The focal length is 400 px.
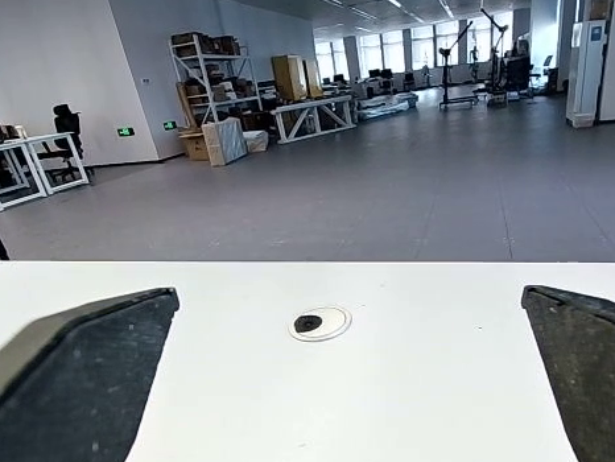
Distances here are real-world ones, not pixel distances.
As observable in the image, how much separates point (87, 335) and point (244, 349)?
0.963ft

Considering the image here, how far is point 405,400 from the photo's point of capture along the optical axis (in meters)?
0.258

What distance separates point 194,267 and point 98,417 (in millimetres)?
493

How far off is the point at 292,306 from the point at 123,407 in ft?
1.088

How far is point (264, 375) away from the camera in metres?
0.311

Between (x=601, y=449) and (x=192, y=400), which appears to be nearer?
(x=601, y=449)

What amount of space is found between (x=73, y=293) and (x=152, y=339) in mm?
519

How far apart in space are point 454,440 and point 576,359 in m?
0.186

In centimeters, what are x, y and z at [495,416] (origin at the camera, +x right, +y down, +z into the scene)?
(11.8, 11.6, 23.2)

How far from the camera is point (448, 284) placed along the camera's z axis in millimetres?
394

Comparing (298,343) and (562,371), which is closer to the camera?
(562,371)

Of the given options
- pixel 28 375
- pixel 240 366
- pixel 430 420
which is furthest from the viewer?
pixel 240 366

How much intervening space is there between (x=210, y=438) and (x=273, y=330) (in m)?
0.123

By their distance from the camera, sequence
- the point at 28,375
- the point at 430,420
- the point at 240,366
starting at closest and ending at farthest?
the point at 28,375 < the point at 430,420 < the point at 240,366

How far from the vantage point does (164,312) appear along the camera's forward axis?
0.095 metres

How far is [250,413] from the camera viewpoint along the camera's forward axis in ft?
0.898

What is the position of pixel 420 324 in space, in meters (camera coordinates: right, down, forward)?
(0.099, 0.082, 0.339)

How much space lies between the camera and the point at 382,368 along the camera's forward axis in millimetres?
294

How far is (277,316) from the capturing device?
1.286 ft

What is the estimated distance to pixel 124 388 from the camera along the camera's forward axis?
0.076 metres

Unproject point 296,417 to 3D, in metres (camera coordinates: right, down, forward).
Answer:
(-0.008, 0.128, 0.263)

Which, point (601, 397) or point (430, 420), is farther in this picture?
point (430, 420)

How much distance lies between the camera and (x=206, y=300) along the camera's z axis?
0.449m
